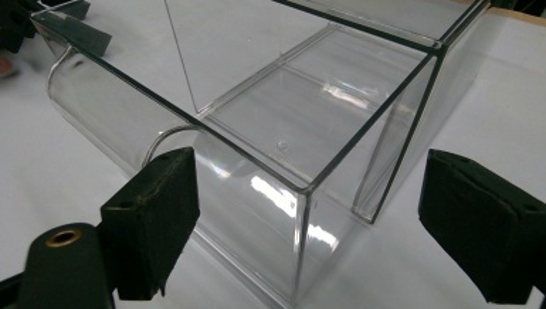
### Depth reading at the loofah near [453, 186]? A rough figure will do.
I can't see the loofah here.

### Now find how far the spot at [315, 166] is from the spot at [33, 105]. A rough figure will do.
I get 24 cm.

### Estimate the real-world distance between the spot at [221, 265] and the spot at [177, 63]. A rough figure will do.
Somewhere around 14 cm.

